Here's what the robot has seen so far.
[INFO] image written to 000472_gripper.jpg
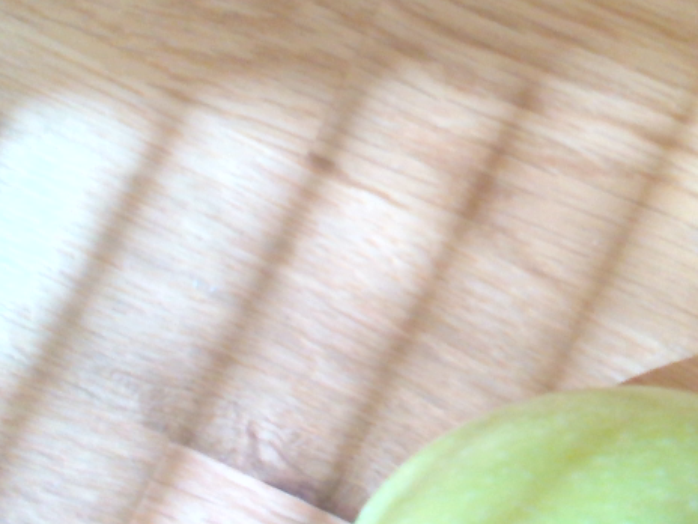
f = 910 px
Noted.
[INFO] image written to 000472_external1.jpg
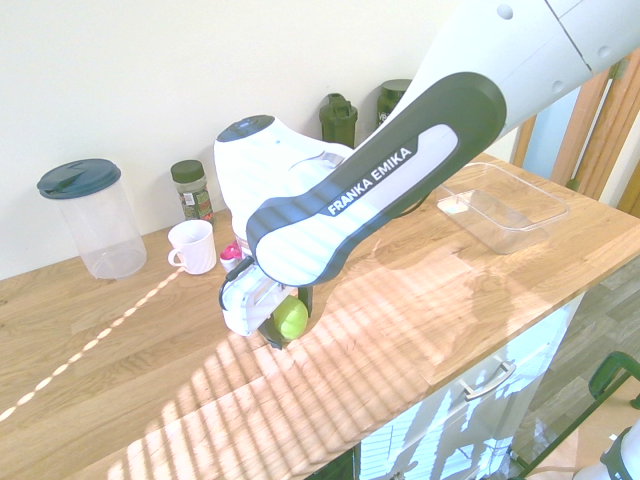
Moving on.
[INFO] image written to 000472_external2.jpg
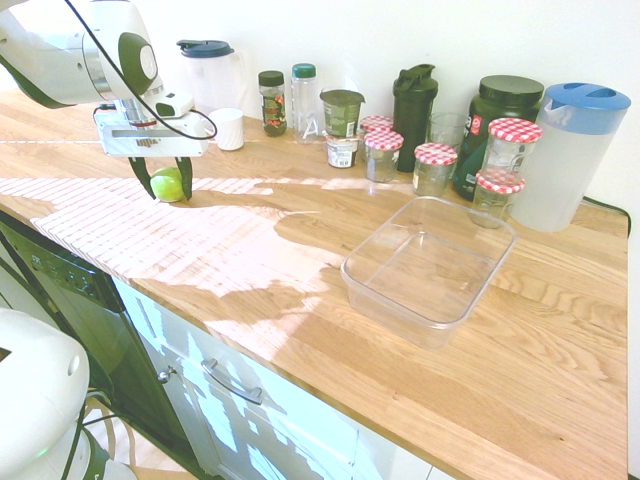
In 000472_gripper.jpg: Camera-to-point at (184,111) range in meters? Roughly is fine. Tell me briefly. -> Roughly 0.16 m.
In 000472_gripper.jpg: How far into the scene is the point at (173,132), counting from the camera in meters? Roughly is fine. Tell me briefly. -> Estimated at 0.16 m.
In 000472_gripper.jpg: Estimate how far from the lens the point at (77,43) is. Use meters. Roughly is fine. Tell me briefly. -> Around 0.16 m.
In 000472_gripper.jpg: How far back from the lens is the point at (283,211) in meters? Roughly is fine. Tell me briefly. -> That's 0.16 m.
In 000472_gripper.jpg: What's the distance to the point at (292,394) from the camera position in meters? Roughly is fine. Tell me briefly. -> It's 0.16 m away.
